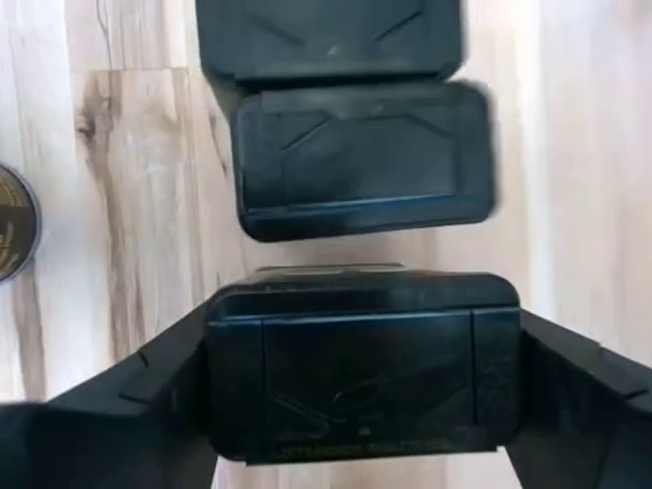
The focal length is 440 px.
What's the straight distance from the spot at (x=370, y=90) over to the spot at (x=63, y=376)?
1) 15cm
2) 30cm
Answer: 1
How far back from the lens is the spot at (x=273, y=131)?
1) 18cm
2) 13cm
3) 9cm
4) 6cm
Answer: 3
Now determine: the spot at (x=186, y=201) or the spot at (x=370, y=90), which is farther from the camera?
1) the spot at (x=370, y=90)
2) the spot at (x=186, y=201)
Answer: 2
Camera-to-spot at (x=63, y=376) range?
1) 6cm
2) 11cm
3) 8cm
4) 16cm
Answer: 4
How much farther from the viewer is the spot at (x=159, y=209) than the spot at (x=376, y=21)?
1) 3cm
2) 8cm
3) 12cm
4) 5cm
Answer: 2
